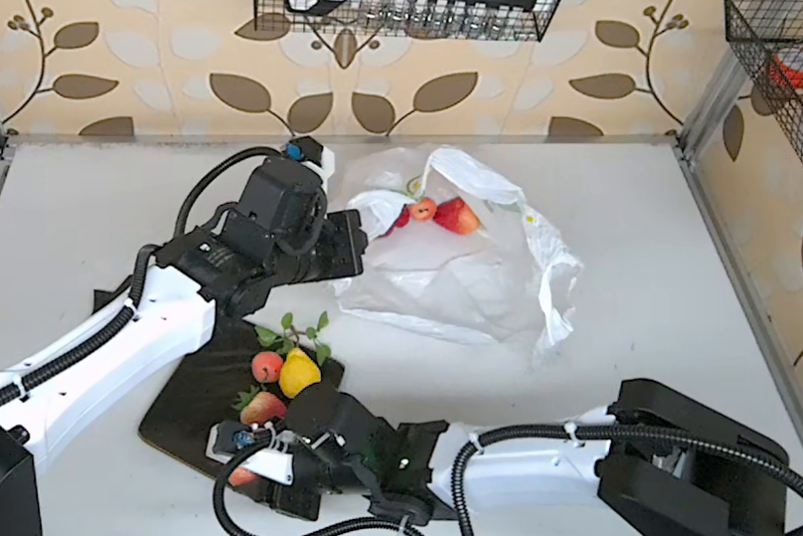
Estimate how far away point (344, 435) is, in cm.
64.4
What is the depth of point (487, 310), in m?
1.012
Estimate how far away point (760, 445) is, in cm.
49.4
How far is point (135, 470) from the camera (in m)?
0.879
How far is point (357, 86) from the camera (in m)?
1.188
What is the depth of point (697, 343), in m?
0.990
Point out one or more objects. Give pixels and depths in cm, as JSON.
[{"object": "green leafy fake sprig", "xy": [285, 339], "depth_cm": 96.7}, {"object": "red cup in basket", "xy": [793, 67], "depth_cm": 89.3}]
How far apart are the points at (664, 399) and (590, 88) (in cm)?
78.4
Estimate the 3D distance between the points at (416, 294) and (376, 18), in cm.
38.8
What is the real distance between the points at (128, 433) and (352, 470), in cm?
35.4
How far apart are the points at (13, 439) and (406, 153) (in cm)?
66.9
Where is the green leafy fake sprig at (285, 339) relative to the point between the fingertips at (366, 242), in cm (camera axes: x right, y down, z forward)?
-9.2, 13.4, 14.9
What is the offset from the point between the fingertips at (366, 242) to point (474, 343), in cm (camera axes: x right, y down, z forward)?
13.5, 12.3, 5.6
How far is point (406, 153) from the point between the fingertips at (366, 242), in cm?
21.7
